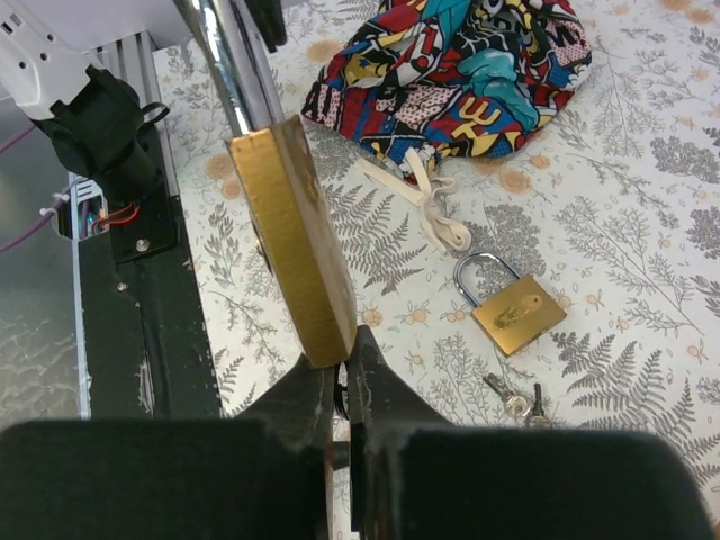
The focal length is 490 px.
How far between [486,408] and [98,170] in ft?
1.416

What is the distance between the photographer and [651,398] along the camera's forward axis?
1.310ft

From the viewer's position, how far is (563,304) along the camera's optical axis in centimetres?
44.6

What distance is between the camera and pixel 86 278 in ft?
1.672

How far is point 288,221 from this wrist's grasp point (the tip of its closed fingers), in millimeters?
62

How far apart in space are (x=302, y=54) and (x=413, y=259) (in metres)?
0.350

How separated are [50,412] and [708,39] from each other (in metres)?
0.826

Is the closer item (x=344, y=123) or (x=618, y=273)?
(x=618, y=273)

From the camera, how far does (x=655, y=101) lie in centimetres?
55.0

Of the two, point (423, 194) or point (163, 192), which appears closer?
point (423, 194)

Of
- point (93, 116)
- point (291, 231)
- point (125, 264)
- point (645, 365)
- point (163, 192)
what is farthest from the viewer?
point (163, 192)

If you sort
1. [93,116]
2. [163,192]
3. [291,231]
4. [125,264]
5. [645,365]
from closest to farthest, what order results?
[291,231], [645,365], [93,116], [125,264], [163,192]

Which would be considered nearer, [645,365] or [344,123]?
[645,365]

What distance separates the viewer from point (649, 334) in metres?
0.425

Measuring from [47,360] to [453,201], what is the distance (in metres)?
0.439

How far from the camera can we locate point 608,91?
1.849 feet

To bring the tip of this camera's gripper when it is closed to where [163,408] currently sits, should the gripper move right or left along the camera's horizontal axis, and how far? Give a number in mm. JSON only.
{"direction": "left", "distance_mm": 174}

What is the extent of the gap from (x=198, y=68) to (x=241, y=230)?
0.950 ft

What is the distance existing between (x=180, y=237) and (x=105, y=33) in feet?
1.322

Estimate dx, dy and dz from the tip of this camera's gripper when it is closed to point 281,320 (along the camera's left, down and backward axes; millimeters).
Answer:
(71, 28, -317)

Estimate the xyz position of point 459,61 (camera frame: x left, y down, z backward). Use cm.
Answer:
(-10.4, -22.0, -51.6)

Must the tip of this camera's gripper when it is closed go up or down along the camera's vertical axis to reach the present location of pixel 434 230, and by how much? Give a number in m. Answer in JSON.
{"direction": "up", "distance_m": 0.059}

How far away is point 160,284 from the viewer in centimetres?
49.9

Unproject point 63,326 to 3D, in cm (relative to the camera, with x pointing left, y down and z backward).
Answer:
(30.3, 5.8, -48.4)

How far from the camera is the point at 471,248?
0.484 m

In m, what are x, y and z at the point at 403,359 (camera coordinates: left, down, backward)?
(-0.038, 0.080, -0.436)

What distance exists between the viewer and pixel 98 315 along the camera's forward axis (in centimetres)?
48.5
